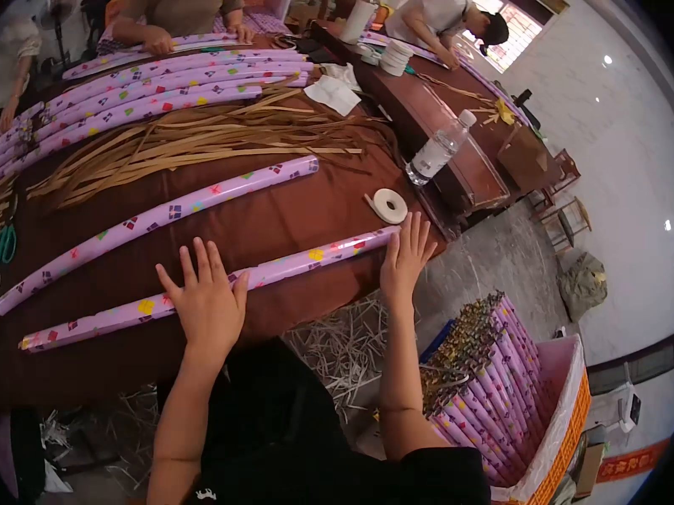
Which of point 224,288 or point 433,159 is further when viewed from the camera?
point 433,159

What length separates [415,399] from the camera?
1.203 ft

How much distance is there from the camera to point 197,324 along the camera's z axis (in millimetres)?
270

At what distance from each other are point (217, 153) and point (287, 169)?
0.458 ft

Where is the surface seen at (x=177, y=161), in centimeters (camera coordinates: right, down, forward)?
(-28.6, -16.6, 38.1)

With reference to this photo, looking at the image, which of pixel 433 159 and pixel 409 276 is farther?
pixel 433 159

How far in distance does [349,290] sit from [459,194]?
41.2 cm

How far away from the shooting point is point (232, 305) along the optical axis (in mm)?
303

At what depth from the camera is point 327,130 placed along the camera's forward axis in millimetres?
536

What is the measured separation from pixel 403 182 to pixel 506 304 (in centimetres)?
66.0

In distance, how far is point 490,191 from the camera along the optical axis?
611mm

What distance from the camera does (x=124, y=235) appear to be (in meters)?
0.286

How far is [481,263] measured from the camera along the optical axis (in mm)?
1761

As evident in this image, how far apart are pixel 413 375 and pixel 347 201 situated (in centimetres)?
33.6

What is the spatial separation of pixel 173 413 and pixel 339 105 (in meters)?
0.744

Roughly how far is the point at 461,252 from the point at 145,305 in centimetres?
185.1

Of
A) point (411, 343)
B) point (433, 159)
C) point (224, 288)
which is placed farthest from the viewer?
point (433, 159)

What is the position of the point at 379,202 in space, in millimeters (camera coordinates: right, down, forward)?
(86, -101, 511)

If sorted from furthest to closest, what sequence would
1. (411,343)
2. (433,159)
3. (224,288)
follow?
(433,159) → (411,343) → (224,288)

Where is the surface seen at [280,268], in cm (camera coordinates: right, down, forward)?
(-8.1, 2.2, 36.4)

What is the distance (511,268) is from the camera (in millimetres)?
1936

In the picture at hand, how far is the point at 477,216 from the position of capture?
1.391 meters

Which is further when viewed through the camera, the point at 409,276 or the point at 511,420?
the point at 511,420
